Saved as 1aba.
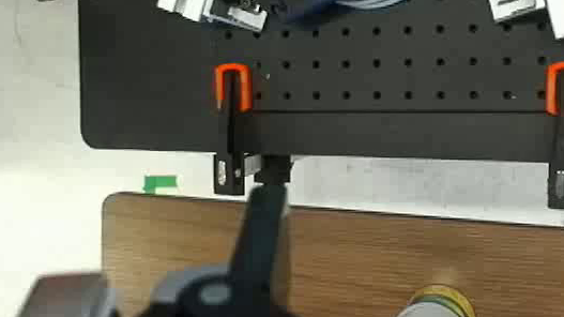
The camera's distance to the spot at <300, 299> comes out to 74 cm.
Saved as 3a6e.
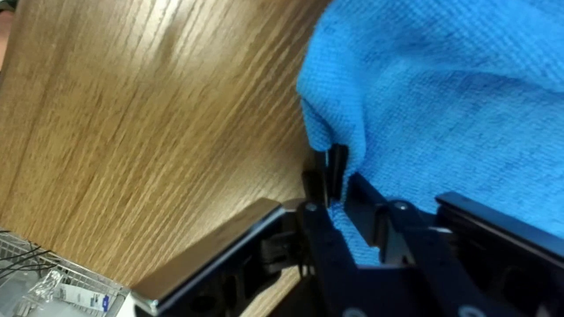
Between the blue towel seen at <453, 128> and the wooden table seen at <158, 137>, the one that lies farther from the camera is the wooden table.
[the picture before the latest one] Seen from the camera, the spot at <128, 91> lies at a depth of 73 cm.
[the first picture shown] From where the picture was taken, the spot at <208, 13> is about 66 cm away.
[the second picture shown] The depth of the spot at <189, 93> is 16 cm.
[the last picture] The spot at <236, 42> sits 15 cm from the camera.
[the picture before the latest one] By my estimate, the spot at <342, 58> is 65 cm from the camera.
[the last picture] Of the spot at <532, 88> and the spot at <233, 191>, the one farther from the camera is the spot at <233, 191>.
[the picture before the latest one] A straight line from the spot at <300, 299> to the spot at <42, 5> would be 115 cm long.
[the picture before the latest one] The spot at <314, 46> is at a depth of 66 cm.
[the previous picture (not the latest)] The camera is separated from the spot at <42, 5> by 168 cm.
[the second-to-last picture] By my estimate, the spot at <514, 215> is 135 cm from the camera.
